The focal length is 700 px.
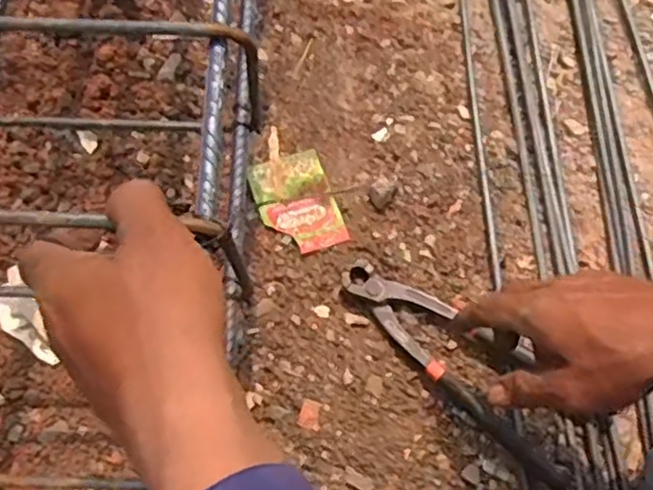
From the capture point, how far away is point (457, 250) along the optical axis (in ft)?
1.928

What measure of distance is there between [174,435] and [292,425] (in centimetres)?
31.5

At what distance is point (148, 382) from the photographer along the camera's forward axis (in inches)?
9.65

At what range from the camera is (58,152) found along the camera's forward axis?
623 mm

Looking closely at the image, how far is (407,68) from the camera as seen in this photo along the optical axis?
25.90 inches

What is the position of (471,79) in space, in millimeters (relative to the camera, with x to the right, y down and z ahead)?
(134, -154, 651)

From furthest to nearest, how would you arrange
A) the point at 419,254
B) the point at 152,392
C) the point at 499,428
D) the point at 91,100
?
the point at 91,100
the point at 419,254
the point at 499,428
the point at 152,392

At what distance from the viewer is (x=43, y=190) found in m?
0.611

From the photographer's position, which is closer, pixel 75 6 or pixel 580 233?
pixel 580 233

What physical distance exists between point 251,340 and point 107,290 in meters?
0.298

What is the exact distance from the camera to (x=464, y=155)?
24.26 inches

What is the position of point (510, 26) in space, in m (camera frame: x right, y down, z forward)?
(0.175, -0.208, 0.668)

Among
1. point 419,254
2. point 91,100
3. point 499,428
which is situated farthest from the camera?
point 91,100

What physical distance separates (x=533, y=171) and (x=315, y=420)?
28.2 cm

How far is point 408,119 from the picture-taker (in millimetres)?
639

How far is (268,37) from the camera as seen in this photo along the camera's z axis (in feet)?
2.211

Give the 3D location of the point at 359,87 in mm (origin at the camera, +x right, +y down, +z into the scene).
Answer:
(30, -146, 654)

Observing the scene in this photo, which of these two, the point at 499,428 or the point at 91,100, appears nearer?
the point at 499,428

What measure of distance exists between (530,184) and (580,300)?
22.3 centimetres

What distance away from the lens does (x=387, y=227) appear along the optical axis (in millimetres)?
598

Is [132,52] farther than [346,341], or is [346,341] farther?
[132,52]

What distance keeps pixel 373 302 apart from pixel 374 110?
0.184 meters

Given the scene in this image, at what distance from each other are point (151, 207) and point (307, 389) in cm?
29.6
